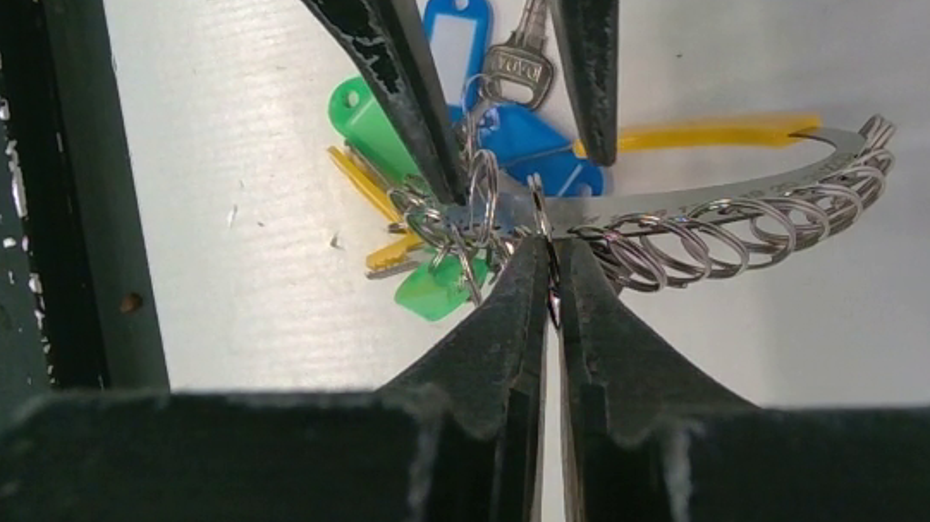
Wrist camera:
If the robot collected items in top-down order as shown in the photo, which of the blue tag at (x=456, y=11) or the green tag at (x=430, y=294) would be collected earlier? the blue tag
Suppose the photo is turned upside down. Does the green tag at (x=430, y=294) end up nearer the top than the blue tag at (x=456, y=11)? yes
